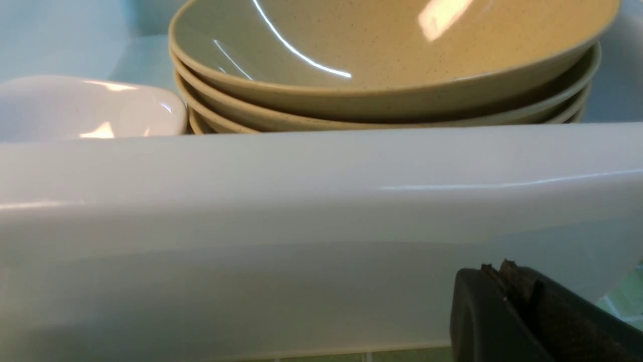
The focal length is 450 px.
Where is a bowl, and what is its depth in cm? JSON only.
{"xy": [376, 61], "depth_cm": 32.3}
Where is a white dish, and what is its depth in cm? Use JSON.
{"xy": [57, 107], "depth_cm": 26.9}
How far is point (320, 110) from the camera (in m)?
0.172
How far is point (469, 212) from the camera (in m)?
0.127
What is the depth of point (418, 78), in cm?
31.1
